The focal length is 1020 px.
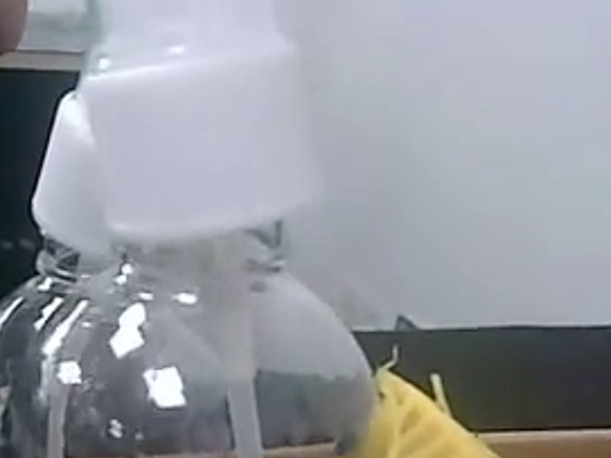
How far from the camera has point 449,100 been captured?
1.146 metres

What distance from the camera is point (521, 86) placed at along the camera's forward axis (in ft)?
3.427

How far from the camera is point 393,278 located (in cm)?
125.2

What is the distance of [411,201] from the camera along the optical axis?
121.4cm

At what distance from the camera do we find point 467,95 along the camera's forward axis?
111.8 centimetres

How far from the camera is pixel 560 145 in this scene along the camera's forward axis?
3.283 feet

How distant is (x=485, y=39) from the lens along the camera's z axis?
1089 mm

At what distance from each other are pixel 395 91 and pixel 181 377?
1147mm

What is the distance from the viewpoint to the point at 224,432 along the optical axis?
10.6 cm

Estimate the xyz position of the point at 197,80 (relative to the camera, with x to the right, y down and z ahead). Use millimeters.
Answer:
(-11, -15, 103)

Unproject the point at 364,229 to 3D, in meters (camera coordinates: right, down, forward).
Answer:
(0.072, 0.000, 1.305)

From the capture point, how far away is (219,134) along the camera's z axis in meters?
0.103

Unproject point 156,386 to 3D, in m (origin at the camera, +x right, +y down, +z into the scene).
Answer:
(-0.015, 0.017, 0.106)
